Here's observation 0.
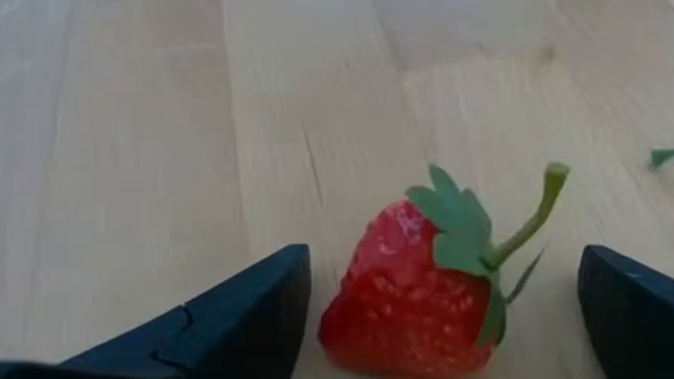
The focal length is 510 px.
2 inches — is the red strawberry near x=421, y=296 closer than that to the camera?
No.
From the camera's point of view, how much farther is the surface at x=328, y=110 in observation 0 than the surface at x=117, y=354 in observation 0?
~3.0 inches.
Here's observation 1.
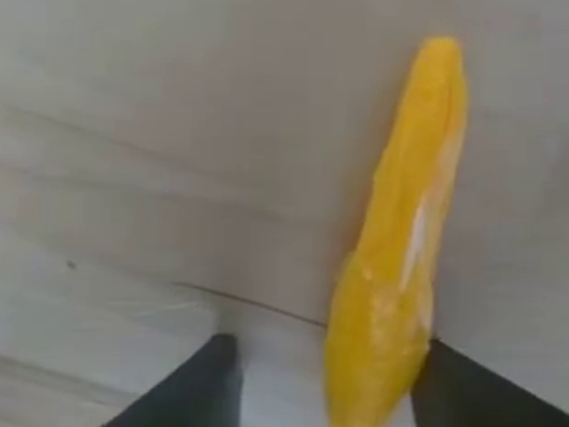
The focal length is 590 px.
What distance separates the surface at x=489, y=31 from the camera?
~3.2 inches.
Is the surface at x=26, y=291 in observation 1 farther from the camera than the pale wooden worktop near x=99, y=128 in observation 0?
No.
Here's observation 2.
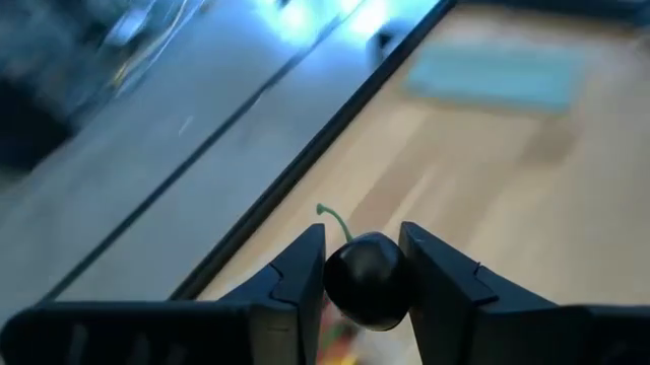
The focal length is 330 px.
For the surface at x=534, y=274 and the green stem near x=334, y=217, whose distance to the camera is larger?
The green stem near x=334, y=217.
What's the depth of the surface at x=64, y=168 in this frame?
~81.2 inches.
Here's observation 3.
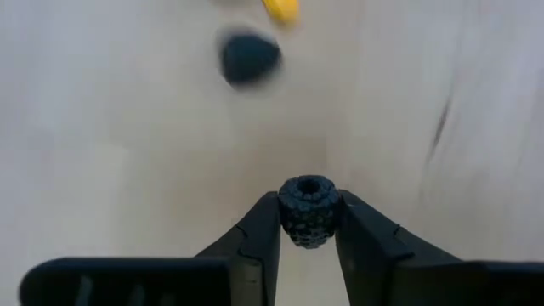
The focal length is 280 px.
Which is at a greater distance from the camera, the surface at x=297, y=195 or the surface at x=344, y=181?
The surface at x=344, y=181.
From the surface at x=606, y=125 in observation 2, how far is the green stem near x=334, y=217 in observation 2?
~15.0 inches.
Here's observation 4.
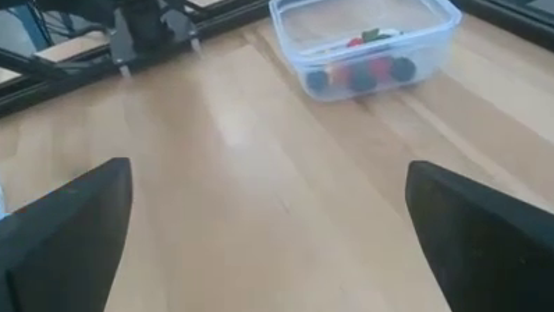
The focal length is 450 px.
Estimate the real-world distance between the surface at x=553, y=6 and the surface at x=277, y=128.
~86.5 inches.
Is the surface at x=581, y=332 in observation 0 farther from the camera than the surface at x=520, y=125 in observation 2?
No.
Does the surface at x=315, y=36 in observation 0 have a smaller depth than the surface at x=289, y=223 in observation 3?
No.
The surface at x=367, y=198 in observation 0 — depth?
~4.9 inches.
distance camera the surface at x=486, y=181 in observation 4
~14.7 inches.
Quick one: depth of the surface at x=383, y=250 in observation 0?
~3.7 inches.
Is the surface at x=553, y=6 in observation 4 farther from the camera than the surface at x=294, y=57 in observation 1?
Yes.
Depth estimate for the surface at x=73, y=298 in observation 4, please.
~3.2 inches.
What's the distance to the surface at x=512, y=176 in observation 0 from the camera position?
~4.8 inches.
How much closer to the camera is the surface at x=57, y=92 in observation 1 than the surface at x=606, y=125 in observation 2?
13.7 inches.
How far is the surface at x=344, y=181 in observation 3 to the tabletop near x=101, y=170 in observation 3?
~4.5 inches.
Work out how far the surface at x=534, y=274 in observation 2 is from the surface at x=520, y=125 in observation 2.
~8.7 inches.
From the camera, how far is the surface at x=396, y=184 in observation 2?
~17.7 inches.
